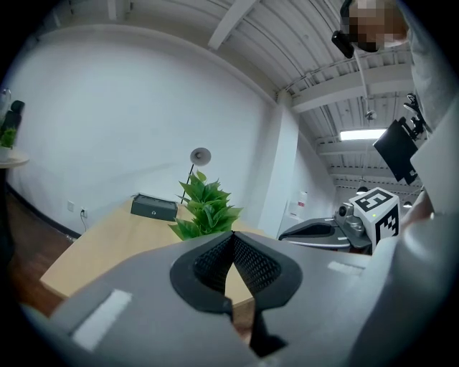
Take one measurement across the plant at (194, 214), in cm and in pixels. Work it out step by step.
Real size ≈ 16.9 cm
Opposite edges: (175, 232), (222, 190)
Apparent size = √((222 − 175)² + (232 − 190)²) = 63 px
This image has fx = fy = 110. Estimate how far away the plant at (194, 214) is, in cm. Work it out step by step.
Distance from the camera = focal length × real size / apparent size = 110 × 16.9 / 63 = 29.5 cm
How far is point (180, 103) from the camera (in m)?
0.886
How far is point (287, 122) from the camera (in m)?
1.428
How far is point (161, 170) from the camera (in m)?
0.887
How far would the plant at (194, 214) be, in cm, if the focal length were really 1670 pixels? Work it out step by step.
Distance from the camera = focal length × real size / apparent size = 1670 × 16.9 / 63 = 448.0 cm
